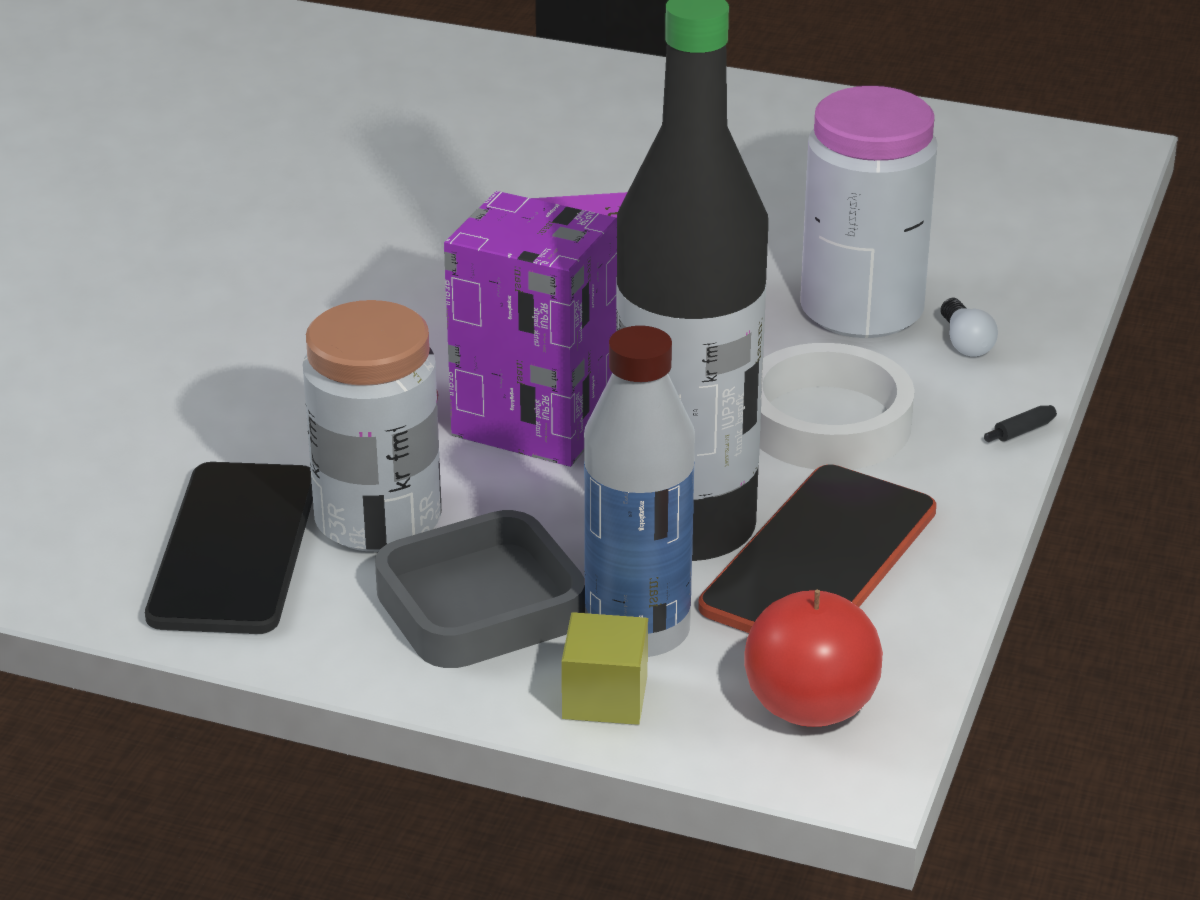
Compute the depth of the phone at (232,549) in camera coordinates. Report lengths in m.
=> 1.37 m
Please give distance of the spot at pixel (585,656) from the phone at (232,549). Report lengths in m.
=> 0.23 m
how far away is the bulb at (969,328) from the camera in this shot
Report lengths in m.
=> 1.53 m
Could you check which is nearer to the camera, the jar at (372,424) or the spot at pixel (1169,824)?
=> the jar at (372,424)
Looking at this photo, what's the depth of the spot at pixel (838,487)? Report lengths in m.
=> 1.42 m
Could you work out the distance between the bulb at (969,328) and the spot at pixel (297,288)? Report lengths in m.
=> 0.41 m
